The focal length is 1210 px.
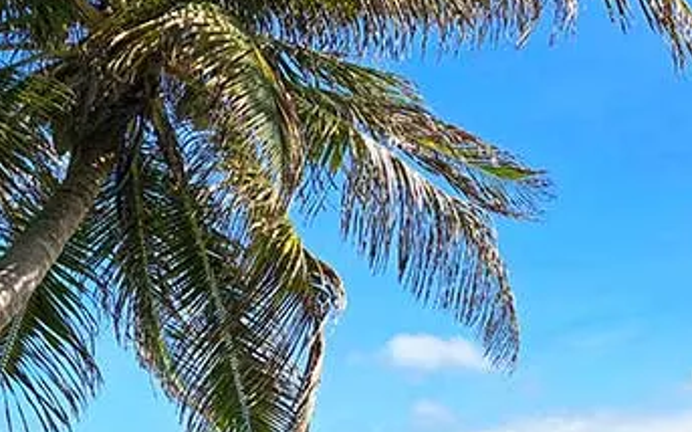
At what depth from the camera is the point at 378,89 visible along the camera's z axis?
358 inches

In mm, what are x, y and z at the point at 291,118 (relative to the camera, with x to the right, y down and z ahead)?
(-335, -602, 7608)

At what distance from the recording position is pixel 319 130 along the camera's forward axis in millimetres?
8558

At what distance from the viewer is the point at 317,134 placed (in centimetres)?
857

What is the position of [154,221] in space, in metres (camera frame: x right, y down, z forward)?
(-1.49, 0.04, 9.54)

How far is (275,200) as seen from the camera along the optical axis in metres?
7.23

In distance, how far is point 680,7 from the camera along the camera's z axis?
600 centimetres

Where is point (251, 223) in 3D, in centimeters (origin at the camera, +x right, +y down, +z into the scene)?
(-62, 5, 803)

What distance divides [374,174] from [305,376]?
151cm

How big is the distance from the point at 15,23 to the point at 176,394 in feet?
10.2

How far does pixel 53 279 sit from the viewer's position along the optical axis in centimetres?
944

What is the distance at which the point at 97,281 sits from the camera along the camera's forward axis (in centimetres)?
965

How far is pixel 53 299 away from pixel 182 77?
2347mm

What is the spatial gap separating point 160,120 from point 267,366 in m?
1.98

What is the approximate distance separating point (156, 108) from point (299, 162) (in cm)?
150

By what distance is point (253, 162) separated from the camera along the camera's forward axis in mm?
7201

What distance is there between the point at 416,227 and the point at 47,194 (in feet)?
9.21

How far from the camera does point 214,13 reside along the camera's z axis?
294 inches

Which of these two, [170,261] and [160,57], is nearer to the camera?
[160,57]

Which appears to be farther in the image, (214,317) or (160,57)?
(214,317)
